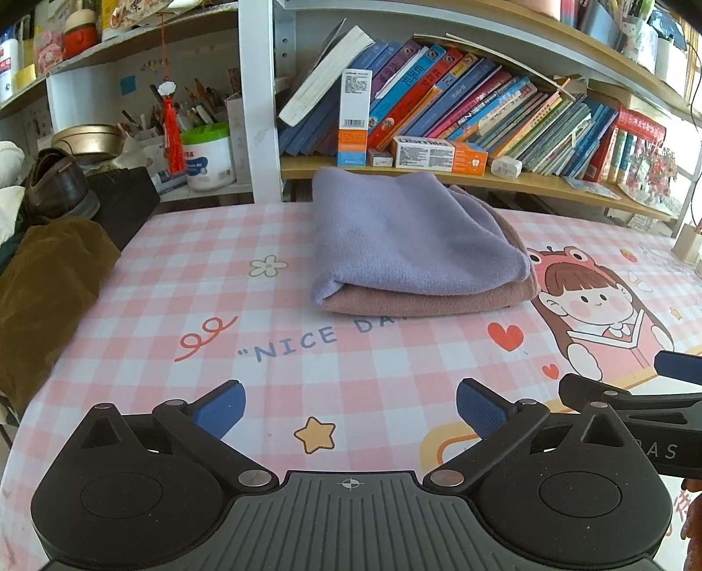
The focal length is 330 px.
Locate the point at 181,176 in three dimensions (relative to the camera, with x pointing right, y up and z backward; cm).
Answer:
(-28.3, 21.1, -46.5)

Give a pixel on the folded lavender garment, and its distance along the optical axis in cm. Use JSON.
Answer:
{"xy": [408, 237], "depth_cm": 28.3}

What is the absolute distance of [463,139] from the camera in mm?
476

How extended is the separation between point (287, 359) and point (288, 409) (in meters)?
0.043

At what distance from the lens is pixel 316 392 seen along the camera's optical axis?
217 millimetres

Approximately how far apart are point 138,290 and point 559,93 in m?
0.712

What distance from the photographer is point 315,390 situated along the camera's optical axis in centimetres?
21.8

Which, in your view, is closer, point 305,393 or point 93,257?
point 305,393

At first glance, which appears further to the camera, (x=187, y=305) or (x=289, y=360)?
(x=187, y=305)

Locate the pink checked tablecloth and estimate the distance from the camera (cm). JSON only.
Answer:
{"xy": [198, 308], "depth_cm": 27.5}

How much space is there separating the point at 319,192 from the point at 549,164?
0.465 meters

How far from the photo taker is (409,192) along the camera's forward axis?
1.165 feet

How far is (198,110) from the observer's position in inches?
17.97

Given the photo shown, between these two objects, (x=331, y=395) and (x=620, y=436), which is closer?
(x=620, y=436)

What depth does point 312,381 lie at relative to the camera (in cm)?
22.3

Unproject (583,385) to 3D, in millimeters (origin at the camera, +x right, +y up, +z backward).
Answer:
(99, -35, -112)

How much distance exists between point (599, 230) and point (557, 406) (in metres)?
0.428

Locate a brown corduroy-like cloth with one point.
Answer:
[48, 281]

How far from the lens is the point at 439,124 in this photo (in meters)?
0.454

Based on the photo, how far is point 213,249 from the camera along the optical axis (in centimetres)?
34.8

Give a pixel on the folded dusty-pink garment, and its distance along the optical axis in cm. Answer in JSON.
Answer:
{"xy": [439, 303], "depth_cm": 26.2}
